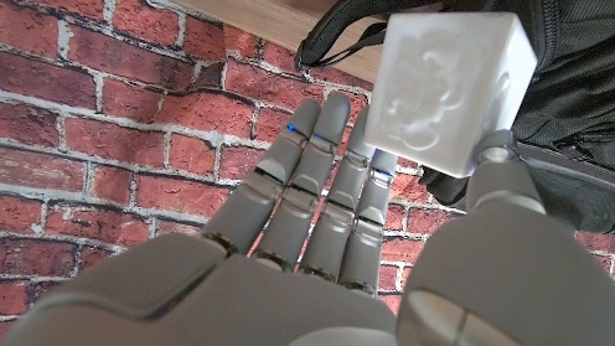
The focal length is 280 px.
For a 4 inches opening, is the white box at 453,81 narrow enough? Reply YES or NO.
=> YES
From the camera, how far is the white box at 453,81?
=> 3.9 inches
